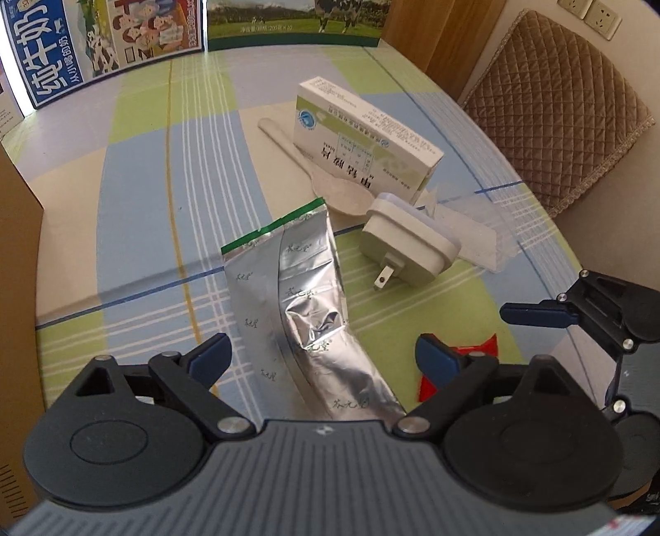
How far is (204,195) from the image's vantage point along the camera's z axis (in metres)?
0.23

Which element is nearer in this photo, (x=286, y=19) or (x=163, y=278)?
(x=163, y=278)

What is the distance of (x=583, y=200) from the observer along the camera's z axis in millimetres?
587

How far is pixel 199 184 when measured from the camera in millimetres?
237

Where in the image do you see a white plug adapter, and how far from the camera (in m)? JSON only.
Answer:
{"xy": [406, 243], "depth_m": 0.179}

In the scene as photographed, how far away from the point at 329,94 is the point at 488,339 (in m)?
0.23

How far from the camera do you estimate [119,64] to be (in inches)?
11.41

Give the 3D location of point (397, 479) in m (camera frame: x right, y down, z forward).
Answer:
(0.013, 0.039, 0.043)

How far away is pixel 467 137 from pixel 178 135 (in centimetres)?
33.3

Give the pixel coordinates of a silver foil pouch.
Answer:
[305,305]

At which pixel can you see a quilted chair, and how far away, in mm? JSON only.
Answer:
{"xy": [557, 103], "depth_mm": 501}

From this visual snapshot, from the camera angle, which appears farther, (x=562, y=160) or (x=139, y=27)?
(x=562, y=160)

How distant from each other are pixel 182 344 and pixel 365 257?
145mm

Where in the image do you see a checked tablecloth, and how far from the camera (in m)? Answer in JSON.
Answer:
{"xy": [136, 186], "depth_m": 0.227}

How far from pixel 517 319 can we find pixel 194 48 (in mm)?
495

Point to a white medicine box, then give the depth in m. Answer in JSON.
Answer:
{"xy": [363, 132], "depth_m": 0.204}

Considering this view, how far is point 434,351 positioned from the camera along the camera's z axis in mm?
113

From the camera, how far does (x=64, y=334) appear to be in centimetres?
16.1

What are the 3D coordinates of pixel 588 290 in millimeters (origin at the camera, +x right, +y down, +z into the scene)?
(176, 19, 148)

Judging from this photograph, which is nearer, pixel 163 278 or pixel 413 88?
pixel 163 278

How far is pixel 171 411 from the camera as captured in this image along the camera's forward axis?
0.197 ft

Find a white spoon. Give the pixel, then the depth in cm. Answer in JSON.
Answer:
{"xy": [342, 193], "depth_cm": 24.6}

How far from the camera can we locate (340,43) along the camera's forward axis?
15.66 inches
